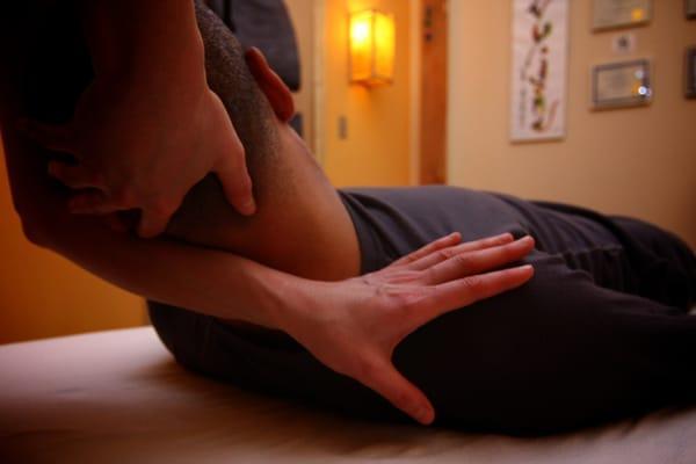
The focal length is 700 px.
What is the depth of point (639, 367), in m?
0.612
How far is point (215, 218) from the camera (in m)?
0.612
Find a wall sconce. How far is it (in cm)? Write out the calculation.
Location: (372, 48)
Opposite edges: (371, 9), (371, 86)
Size in the image = 86 − 9 = 77 px
Real size ≈ 27.0 cm
Depth = focal length × real size / size in the image = 700 × 27.0 / 77 = 245.5 cm
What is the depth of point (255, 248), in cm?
64.4
